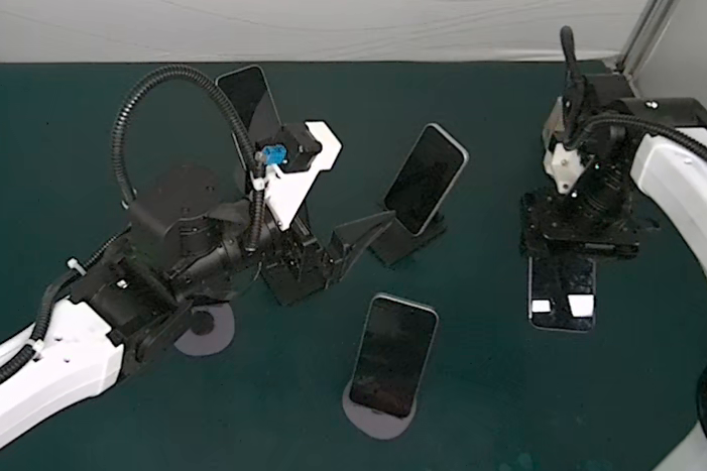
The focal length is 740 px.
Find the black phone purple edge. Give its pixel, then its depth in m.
(432, 157), 0.940 m
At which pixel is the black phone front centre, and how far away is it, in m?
(396, 357), 0.793 m
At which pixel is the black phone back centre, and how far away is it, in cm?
(245, 95), 102.0 cm
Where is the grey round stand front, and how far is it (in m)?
(379, 424), 0.861 m
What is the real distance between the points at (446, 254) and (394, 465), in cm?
29.5
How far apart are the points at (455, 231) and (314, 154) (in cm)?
51.7
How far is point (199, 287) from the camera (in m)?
0.619
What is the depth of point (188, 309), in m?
0.586
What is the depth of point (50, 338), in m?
0.526
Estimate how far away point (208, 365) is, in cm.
89.5
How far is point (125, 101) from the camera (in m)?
0.508
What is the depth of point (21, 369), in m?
0.496
